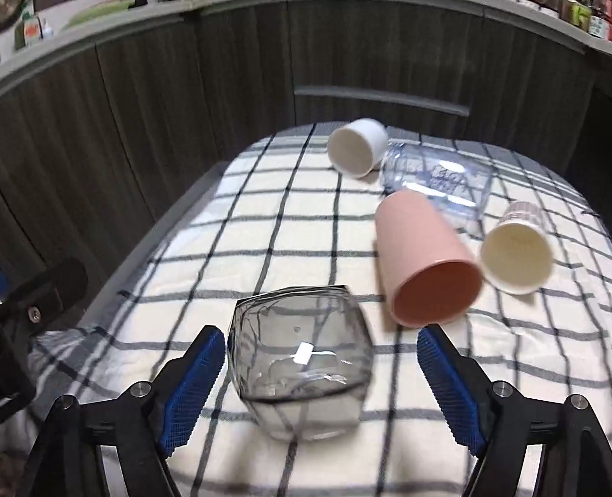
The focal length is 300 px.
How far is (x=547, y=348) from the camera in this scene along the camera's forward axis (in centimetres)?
18.2

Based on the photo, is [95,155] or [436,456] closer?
[436,456]

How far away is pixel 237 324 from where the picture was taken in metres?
0.130

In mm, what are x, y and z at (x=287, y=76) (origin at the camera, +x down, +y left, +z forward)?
(-589, 71, 894)

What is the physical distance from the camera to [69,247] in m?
0.625

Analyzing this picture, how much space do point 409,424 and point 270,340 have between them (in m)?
0.120

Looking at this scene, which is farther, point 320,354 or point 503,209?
point 503,209

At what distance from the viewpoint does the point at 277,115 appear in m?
1.018

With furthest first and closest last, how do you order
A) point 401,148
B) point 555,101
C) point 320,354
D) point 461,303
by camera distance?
point 555,101
point 401,148
point 461,303
point 320,354

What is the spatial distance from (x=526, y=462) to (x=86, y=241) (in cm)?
98.3

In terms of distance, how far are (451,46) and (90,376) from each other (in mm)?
1025

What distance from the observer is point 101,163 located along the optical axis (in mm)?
681

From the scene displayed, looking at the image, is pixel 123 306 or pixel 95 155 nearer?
pixel 123 306

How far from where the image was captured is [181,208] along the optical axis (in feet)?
3.624

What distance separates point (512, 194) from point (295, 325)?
14.98 inches

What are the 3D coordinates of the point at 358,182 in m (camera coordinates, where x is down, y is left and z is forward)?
(-0.083, -0.066, 0.366)

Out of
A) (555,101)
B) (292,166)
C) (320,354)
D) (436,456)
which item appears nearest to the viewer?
(320,354)

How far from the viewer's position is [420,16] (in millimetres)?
611

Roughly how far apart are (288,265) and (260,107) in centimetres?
93.2

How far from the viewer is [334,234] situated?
30.0cm

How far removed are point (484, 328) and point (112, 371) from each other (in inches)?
12.19

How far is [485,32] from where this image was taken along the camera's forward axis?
0.564 m

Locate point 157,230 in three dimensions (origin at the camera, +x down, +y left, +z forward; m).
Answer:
(-0.065, 0.549, 0.999)
